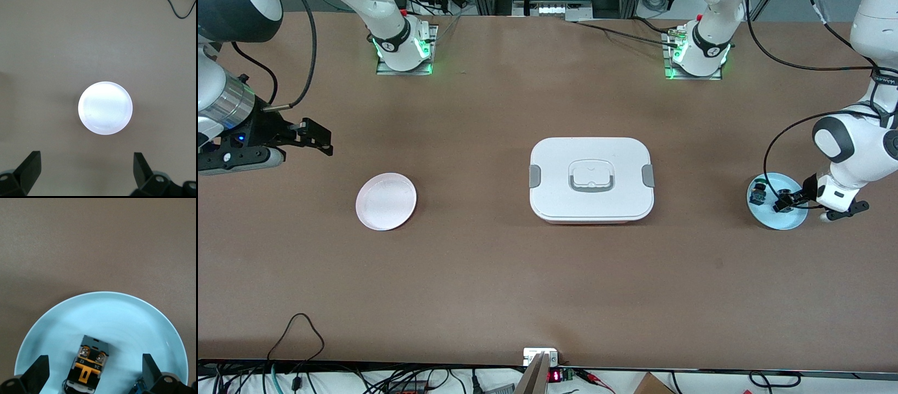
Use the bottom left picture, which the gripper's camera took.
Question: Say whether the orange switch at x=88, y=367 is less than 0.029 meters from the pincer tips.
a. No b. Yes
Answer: b

